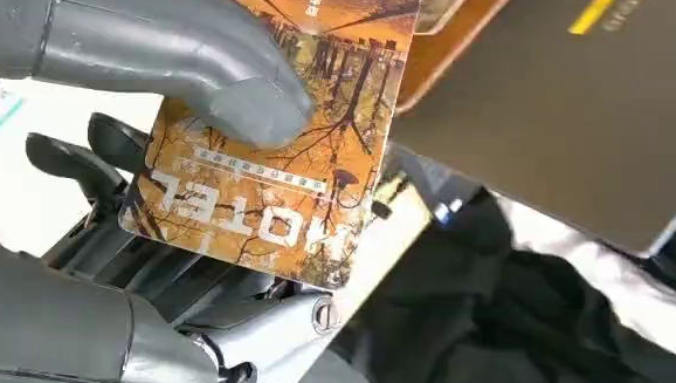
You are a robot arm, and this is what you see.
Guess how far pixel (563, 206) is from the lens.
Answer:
33.7 cm.
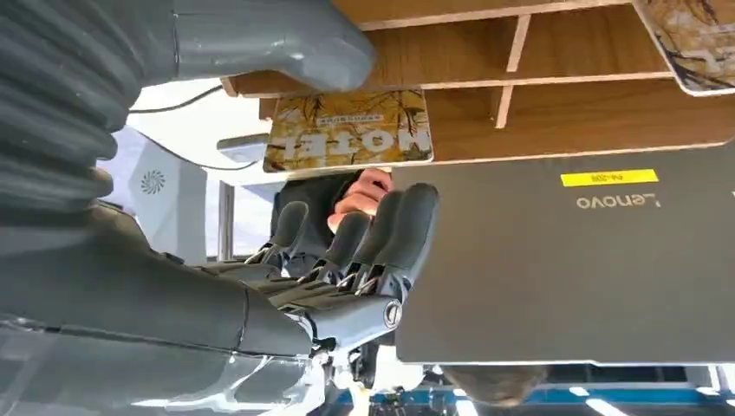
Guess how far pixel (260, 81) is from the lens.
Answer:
13.5 cm.
